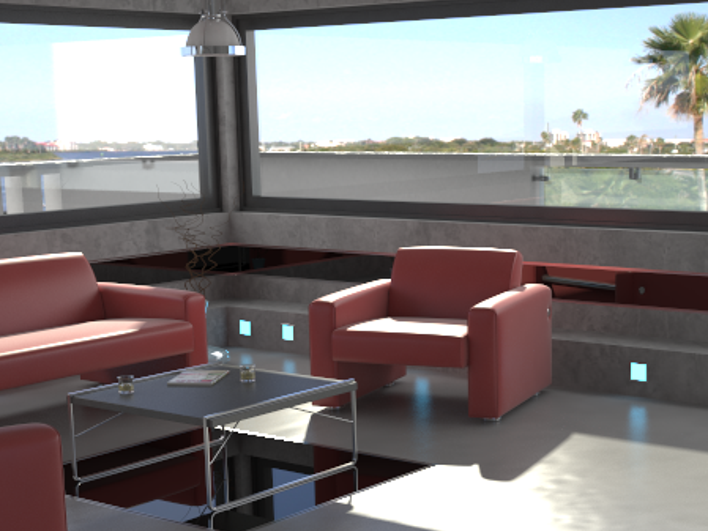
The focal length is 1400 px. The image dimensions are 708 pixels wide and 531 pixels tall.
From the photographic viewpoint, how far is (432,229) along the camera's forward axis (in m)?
9.75

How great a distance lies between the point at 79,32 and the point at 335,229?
225 centimetres

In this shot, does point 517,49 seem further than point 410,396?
Yes

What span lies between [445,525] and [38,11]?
534 cm

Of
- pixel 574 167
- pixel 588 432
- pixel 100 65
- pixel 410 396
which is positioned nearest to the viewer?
pixel 588 432

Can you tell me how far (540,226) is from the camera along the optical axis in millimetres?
9204

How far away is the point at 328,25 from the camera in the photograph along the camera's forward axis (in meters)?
10.4

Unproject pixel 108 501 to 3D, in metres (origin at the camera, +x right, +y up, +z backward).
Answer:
(-1.13, -1.09, -6.43)

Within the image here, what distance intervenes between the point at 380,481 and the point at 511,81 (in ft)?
12.2

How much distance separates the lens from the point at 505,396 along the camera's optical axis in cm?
777

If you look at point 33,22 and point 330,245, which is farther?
point 330,245

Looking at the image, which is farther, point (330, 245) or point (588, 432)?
point (330, 245)

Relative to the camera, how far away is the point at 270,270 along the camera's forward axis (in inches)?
425

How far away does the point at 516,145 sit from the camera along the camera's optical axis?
9465 mm

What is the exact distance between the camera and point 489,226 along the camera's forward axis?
944 centimetres

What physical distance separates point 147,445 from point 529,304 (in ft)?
7.64

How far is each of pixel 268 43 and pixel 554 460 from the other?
5.00 meters

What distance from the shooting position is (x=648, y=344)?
8453 millimetres

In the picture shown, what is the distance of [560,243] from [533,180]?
0.54 meters

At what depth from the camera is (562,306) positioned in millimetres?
9128

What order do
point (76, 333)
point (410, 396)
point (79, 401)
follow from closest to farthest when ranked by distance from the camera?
point (79, 401), point (76, 333), point (410, 396)

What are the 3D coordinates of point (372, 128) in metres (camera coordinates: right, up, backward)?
(0.14, 0.99, -10.25)

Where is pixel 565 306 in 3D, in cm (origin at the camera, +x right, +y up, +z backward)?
(139, -27, -911)
